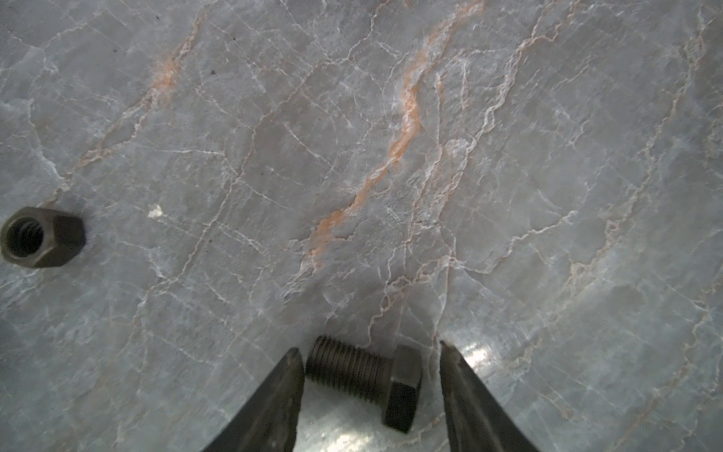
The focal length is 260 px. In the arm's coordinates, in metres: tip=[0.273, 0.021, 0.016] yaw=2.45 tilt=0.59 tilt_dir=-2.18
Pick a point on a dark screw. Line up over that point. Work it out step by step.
Dark screw: pixel (363, 376)
Where the gripper would land: (367, 362)
Gap right in the picture: about -0.001 m
Gap up in the picture: about -0.002 m
Picture right, in the arm's axes = (cos(yaw), sin(yaw)) = (cos(2.45), sin(2.45)) = (-0.770, 0.638)
Picture up, in the arm's axes = (-sin(yaw), cos(yaw)) = (-0.638, -0.770)
Move = gap right * picture right + gap up * picture up = -0.001 * (-0.770, 0.638) + (-0.002) * (-0.638, -0.770) = (0.002, 0.001) m
Goal = tip + move = (0.273, 0.021) + (0.002, 0.001) = (0.275, 0.022) m
Length of the move = sqrt(0.002^2 + 0.001^2) = 0.002 m
Lined up to begin with (within 0.02 m)? 0.002 < 0.02, so yes
